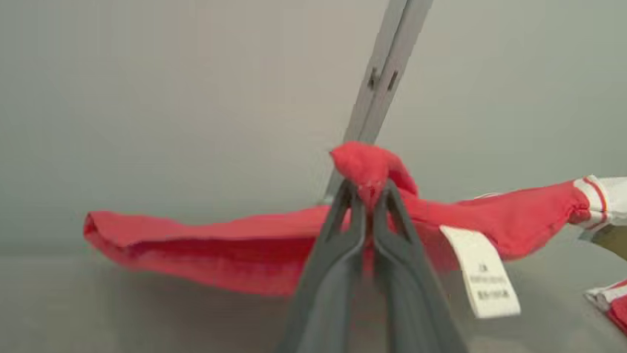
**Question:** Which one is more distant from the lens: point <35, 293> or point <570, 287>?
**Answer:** Point <570, 287>.

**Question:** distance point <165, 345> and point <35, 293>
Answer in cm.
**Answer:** Approx. 8.8 centimeters.

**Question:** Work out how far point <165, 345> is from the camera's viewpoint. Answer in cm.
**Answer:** Approx. 23.7 centimeters.

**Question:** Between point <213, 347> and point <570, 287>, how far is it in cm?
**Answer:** Approx. 40.6 centimeters.

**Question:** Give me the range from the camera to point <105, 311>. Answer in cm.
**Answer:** Approx. 24.5 centimeters.

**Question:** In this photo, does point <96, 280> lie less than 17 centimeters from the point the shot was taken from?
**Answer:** No.

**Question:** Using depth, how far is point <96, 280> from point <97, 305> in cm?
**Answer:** Approx. 2.2 centimeters.

